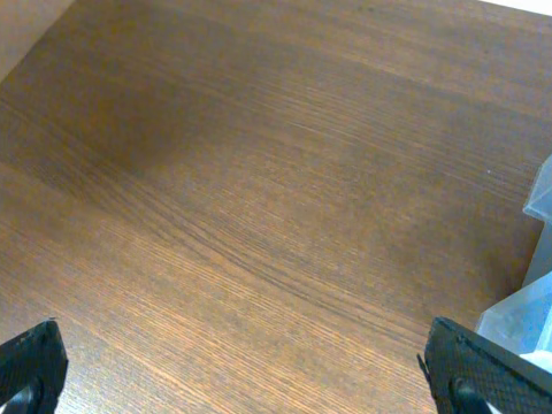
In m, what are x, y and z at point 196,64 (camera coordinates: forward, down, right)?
(0.444, -0.172, -0.097)

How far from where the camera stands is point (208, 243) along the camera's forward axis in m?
0.352

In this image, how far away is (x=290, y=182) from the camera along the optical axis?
37.6 cm

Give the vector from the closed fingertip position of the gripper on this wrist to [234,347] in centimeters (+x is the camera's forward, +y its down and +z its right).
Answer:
(21.9, 8.5, -2.8)

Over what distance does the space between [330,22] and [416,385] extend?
40.5 cm

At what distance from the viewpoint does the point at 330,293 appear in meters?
0.330

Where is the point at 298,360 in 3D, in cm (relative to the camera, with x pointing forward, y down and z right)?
(30.9, 12.6, 1.8)

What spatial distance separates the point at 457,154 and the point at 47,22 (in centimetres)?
53.5

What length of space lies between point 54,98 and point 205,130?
198mm

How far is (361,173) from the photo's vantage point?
0.378 m

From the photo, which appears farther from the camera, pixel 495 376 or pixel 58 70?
pixel 58 70

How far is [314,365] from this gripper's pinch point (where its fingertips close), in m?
0.236

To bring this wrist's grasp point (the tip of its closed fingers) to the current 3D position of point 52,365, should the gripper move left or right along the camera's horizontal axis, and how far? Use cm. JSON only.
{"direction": "left", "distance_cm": 4.6}

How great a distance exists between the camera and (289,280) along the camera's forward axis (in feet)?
1.102

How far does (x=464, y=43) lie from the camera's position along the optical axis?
0.442m

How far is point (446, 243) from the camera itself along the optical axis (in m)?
0.346

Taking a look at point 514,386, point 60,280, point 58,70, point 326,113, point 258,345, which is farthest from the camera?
point 58,70

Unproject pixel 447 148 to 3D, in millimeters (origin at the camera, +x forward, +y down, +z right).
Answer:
(386, -58, 171)

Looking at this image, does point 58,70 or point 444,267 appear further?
point 58,70

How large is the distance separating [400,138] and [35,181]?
0.392 m

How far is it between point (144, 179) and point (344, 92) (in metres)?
0.237

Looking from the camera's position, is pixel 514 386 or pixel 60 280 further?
pixel 60 280

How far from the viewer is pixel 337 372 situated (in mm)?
305

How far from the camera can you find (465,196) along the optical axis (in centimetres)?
36.4

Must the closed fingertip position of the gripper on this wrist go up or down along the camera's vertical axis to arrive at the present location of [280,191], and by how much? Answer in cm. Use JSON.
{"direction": "up", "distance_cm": 4.9}

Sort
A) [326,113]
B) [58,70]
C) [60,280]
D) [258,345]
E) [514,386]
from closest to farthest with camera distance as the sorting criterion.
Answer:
[514,386] < [258,345] < [60,280] < [326,113] < [58,70]

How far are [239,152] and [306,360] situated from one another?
212mm
